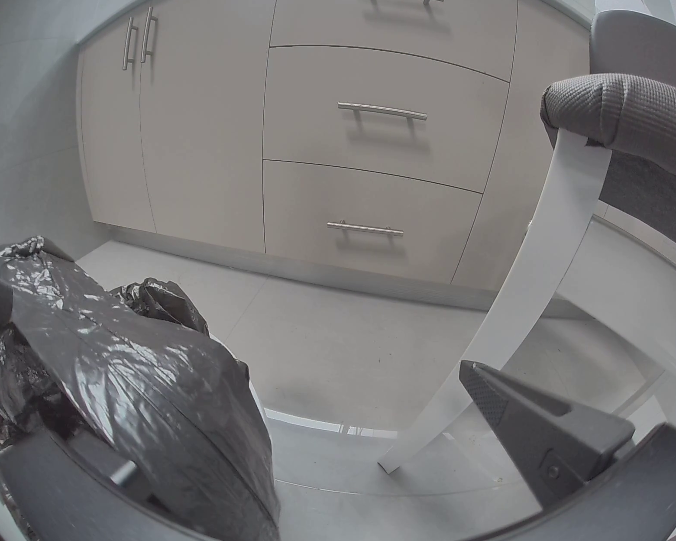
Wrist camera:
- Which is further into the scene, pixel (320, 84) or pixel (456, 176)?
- Pixel (456, 176).
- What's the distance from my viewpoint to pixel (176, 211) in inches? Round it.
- About 20 inches.
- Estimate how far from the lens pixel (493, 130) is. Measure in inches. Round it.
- About 12 inches.
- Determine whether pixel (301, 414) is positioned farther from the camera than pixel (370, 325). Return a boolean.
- False
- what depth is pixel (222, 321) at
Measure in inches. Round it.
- About 19 inches.
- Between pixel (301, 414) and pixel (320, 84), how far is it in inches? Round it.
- About 22 inches.
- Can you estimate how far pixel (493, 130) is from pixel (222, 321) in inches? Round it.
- About 27 inches.
